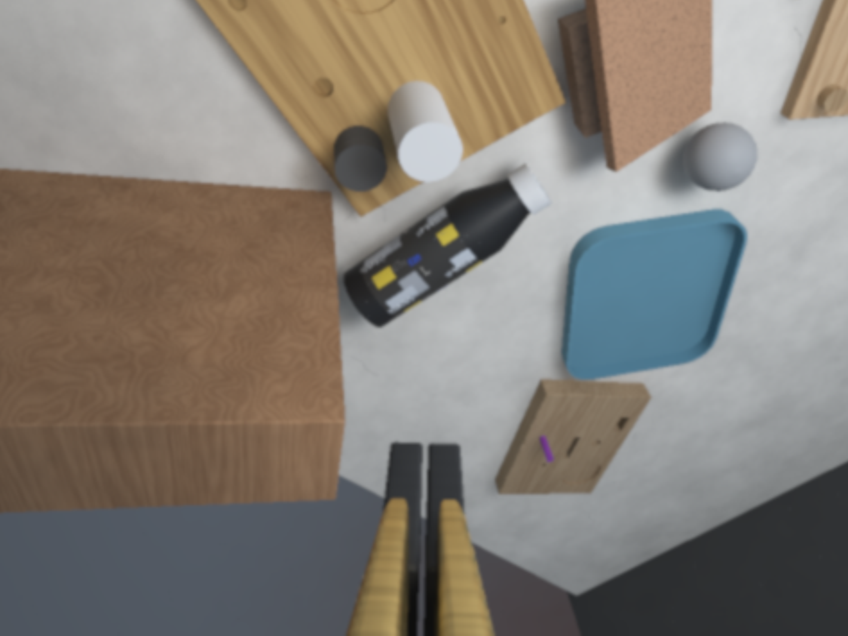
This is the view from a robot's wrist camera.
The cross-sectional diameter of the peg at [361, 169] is 1.1 in.
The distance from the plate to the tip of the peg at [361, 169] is 1.0 in.
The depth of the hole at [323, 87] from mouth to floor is 0.2 in.
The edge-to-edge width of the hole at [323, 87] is 0.4 in.
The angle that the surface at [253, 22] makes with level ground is 0 degrees.
